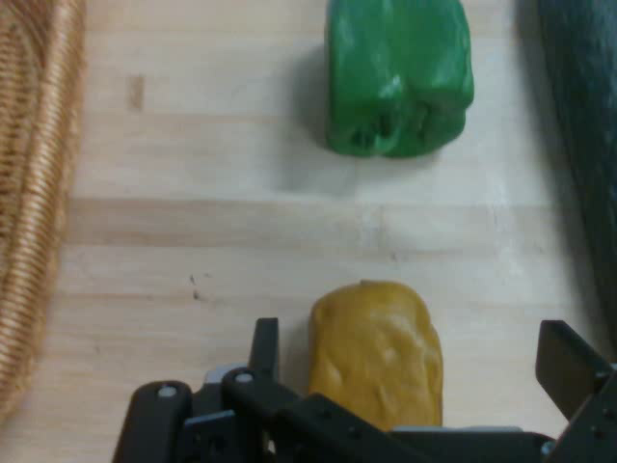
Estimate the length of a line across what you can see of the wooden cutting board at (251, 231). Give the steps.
True size ≈ 24.6 cm
Opposite edges: (68, 231), (580, 231)
Apparent size = 580 − 68 = 512 px
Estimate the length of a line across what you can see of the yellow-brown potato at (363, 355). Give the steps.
True size ≈ 4.9 cm
Opposite edges: (313, 355), (441, 355)
Apparent size = 441 − 313 = 128 px
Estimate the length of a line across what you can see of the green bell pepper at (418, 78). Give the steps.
True size ≈ 5.9 cm
Opposite edges: (329, 78), (472, 78)
Apparent size = 472 − 329 = 143 px
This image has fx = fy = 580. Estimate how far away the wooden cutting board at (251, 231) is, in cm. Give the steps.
Depth = focal length × true size ÷ apparent size = 580 × 24.6 ÷ 512 = 27.9 cm
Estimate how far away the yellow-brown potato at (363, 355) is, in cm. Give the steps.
Depth = focal length × true size ÷ apparent size = 580 × 4.9 ÷ 128 = 22.2 cm
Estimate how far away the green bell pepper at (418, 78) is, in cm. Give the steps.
Depth = focal length × true size ÷ apparent size = 580 × 5.9 ÷ 143 = 23.9 cm
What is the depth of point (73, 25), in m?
0.23
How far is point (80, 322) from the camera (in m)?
0.27
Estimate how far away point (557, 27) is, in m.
0.28
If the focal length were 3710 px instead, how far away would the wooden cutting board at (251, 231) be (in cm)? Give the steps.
Depth = focal length × true size ÷ apparent size = 3710 × 24.6 ÷ 512 = 178.3 cm
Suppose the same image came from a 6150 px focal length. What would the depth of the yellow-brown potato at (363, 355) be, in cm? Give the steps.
Depth = focal length × true size ÷ apparent size = 6150 × 4.9 ÷ 128 = 235.4 cm
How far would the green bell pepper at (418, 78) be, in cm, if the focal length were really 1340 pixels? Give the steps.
Depth = focal length × true size ÷ apparent size = 1340 × 5.9 ÷ 143 = 55.3 cm
